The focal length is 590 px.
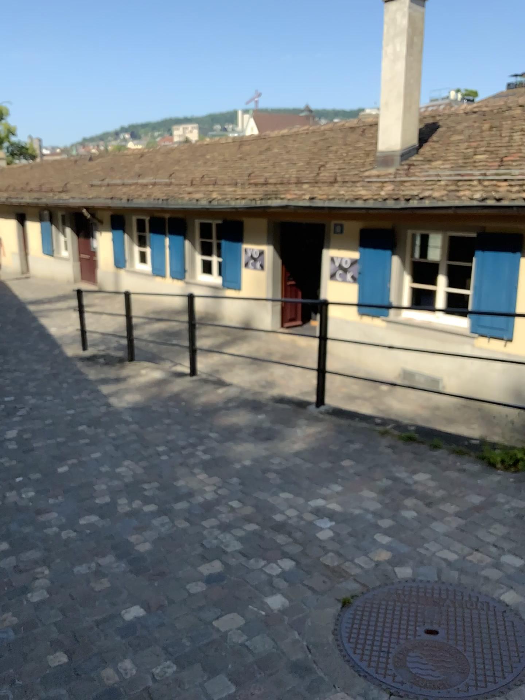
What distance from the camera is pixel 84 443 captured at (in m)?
4.75

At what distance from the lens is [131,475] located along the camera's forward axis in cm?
402

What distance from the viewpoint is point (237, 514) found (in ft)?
11.0

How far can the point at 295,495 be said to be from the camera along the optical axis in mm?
3588

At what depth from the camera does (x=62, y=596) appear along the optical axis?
264 cm

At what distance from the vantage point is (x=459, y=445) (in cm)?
417

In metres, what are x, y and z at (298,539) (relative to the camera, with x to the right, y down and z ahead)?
(0.18, 0.98, 3.04)

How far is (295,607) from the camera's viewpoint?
2457 mm

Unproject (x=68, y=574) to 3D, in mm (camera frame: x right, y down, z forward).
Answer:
(-932, 1081, 2824)

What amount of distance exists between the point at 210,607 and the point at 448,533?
4.18ft

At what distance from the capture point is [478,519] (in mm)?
3119

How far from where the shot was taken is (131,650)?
2248mm

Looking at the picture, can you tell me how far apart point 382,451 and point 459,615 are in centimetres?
192

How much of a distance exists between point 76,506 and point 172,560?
97 cm

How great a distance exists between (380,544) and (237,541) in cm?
72

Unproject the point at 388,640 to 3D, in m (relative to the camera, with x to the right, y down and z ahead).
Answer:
(0.47, 1.09, 2.21)
